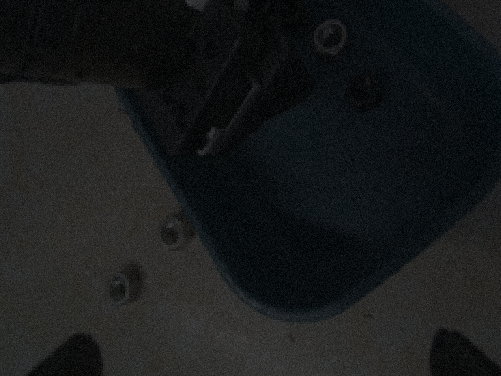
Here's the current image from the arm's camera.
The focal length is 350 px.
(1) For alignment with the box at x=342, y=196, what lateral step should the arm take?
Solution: The side-to-side move that centers the gripper on the box at x=342, y=196 is 0.047m to the right.
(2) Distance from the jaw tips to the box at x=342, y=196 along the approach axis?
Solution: The remaining forward travel before the fingers are even with the box at x=342, y=196 is 0.125m.
